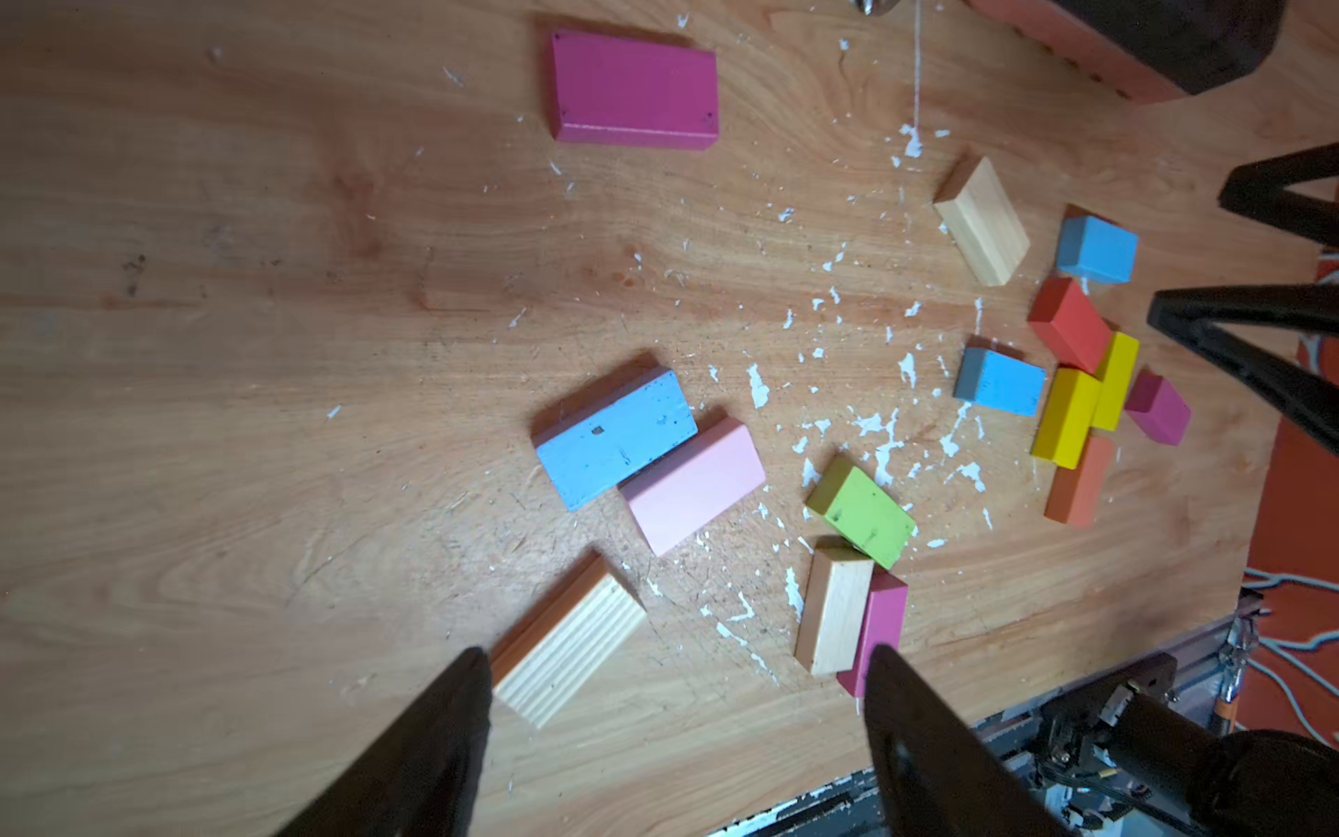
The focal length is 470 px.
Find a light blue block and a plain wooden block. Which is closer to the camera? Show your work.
Light blue block: pixel (611, 440), depth ≈ 18.1 cm
Plain wooden block: pixel (973, 204), depth ≈ 23.7 cm
Compare the depths: 18.1 < 23.7
Answer: light blue block
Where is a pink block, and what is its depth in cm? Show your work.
Position in the image: (708, 472)
Edge pixels: (637, 523), (752, 442)
Size in pixels = √((752 − 637)² + (523 − 442)²) = 141 px
True size ≈ 5.9 cm
Depth = focal length × true size ÷ size in pixels = 470 × 5.9 ÷ 141 = 19.7 cm
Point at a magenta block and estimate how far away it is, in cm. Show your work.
Position in the image: (634, 91)
Edge pixels: (555, 85), (717, 96)
Size in pixels = √((717 − 555)² + (96 − 85)²) = 162 px
True size ≈ 5.9 cm
Depth = focal length × true size ÷ size in pixels = 470 × 5.9 ÷ 162 = 17.1 cm
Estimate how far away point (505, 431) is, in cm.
17.6
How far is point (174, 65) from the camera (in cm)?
12.6
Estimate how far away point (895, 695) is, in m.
0.082
